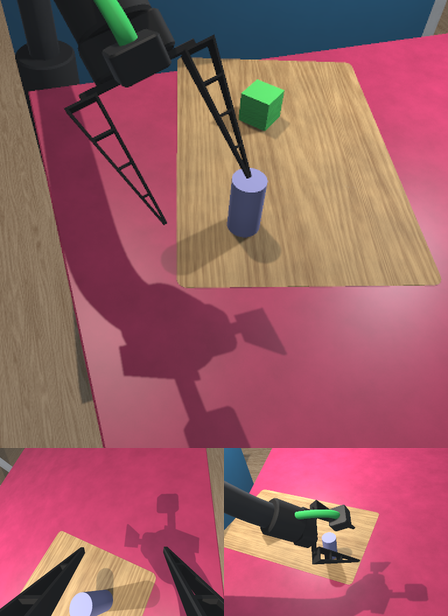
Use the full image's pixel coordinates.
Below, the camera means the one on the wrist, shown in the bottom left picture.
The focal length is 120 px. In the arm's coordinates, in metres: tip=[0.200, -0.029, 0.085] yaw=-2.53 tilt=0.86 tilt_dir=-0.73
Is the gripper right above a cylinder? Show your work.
Cylinder: pixel (90, 605)
Where the gripper would land if lowered vertically: (145, 566)
Offset right in the image: about -0.073 m
Offset up in the image: about -0.060 m
Image right, in the arm's axes = (cos(yaw), sin(yaw)) = (cos(-2.53), sin(-2.53)) = (-0.819, -0.574)
Image up, in the arm's axes = (-sin(yaw), cos(yaw)) = (0.574, -0.819)
Move = offset right * image right + offset up * image up = -0.073 * (-0.819, -0.574) + (-0.060) * (0.574, -0.819) = (0.025, 0.091) m
Target = tip + move = (0.200, -0.029) + (0.025, 0.091) = (0.225, 0.062) m
Length of the move = sqrt(0.025^2 + 0.091^2) = 0.094 m
Lined up (within 0.02 m)? 0.094 >= 0.02, so no
